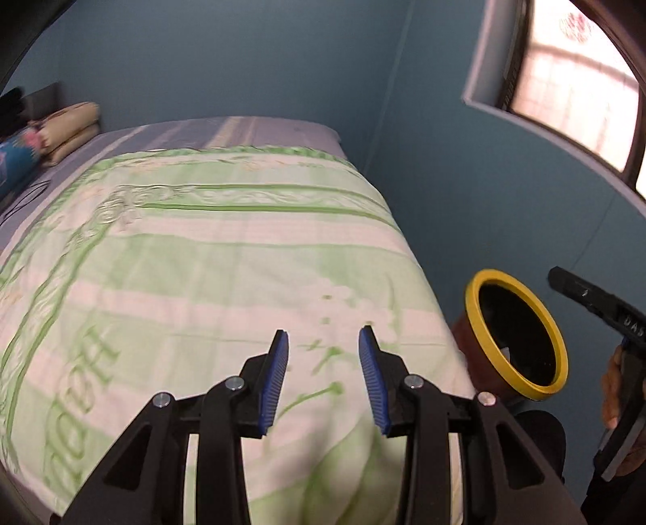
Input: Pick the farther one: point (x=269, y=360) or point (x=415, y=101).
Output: point (x=415, y=101)
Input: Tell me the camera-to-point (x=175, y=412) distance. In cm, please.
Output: 6.2
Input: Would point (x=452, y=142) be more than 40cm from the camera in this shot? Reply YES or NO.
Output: YES
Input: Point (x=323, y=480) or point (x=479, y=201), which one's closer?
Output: point (x=323, y=480)
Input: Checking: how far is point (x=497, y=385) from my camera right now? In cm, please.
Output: 26.4
